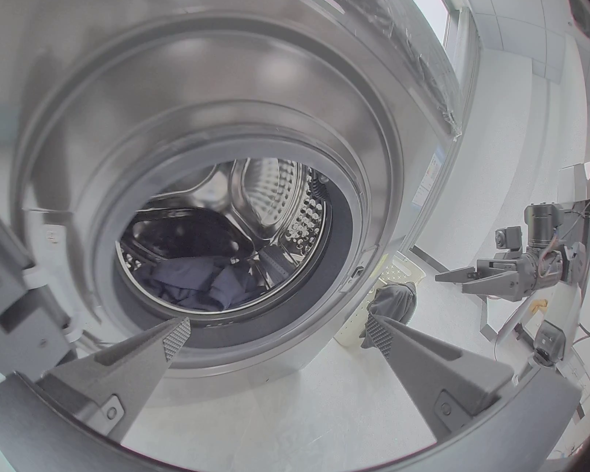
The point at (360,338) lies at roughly 66.5 cm from the camera.
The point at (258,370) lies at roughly 37.0 cm from the camera.
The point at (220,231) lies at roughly 46.3 cm from the camera.
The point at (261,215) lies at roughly 51.1 cm from the camera.
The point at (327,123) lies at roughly 14.0 cm from the camera.
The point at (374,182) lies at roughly 21.4 cm from the camera.
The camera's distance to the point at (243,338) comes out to 29.0 cm.
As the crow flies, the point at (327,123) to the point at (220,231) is 39.9 cm.
